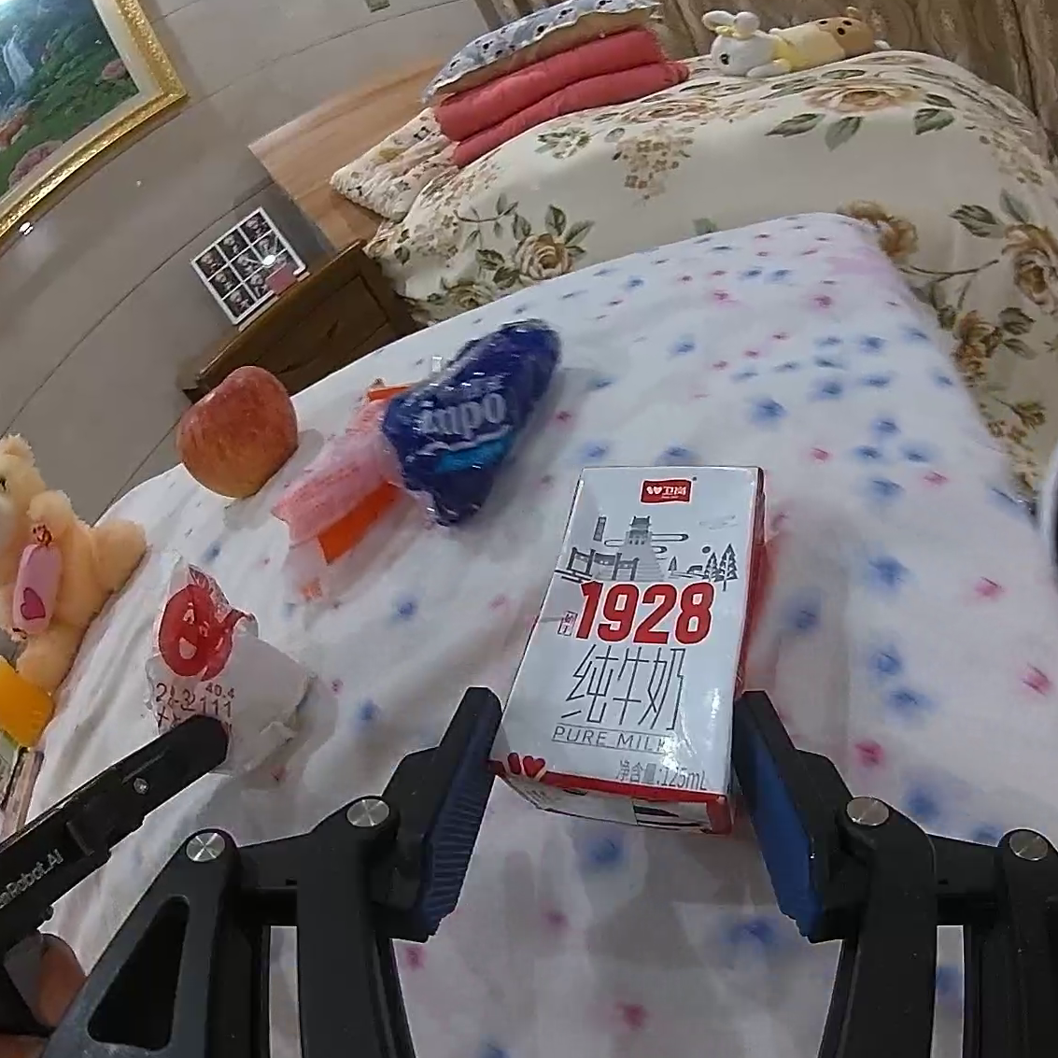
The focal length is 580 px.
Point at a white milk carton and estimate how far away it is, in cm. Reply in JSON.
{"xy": [617, 720], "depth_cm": 10.6}
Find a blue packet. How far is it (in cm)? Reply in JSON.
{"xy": [457, 425], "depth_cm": 20.3}
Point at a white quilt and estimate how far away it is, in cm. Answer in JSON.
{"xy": [612, 977], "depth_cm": 10.0}
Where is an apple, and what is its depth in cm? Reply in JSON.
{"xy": [238, 433], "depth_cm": 30.5}
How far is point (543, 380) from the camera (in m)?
0.245
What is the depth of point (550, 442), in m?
0.231
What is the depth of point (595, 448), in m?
0.215
